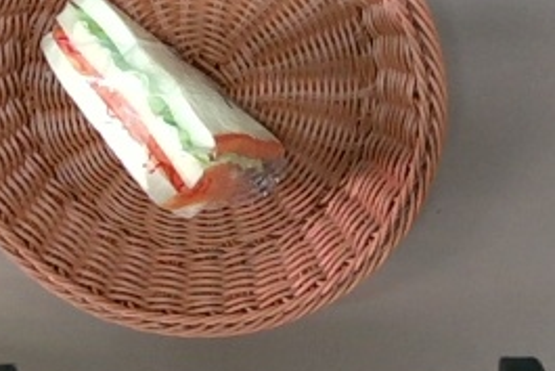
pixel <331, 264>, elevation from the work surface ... 4.8 centimetres
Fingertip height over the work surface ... 35.2 centimetres
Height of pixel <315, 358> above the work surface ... 0.0 centimetres
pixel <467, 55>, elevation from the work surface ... 0.0 centimetres
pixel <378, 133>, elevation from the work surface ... 2.5 centimetres
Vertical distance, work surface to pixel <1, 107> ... 2.6 centimetres
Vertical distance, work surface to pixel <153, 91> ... 9.7 centimetres
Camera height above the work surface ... 49.7 centimetres
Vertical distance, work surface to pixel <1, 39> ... 2.7 centimetres
